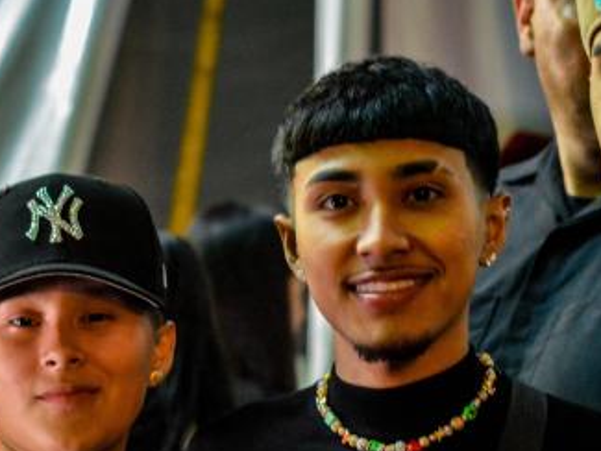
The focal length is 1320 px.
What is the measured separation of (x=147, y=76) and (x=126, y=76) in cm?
5

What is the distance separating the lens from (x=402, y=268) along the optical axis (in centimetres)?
128

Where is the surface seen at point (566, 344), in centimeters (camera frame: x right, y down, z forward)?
(32, 15, 159)

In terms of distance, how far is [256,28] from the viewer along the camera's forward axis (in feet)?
9.97

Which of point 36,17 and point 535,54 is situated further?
point 36,17

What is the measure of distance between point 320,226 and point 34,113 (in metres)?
1.70

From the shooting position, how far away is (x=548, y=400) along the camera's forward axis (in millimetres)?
1319

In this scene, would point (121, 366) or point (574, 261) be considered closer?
point (121, 366)

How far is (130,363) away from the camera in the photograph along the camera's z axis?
1.43 m

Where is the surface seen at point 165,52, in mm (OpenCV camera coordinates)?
(-310, -398, 3061)

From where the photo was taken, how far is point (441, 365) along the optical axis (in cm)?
132

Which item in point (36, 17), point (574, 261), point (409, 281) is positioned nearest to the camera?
point (409, 281)

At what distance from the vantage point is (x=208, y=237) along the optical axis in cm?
277

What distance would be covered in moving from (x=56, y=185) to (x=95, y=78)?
4.92ft

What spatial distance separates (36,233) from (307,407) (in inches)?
13.9

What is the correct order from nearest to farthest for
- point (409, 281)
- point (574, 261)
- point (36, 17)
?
1. point (409, 281)
2. point (574, 261)
3. point (36, 17)

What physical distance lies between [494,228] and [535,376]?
0.27 m

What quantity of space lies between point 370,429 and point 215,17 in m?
1.93

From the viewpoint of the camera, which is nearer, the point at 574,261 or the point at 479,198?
the point at 479,198

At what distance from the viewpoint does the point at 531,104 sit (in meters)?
2.66

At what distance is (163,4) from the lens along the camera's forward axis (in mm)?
3067

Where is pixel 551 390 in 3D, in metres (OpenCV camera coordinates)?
(0.30, 0.20, 1.57)

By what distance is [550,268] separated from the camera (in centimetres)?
175
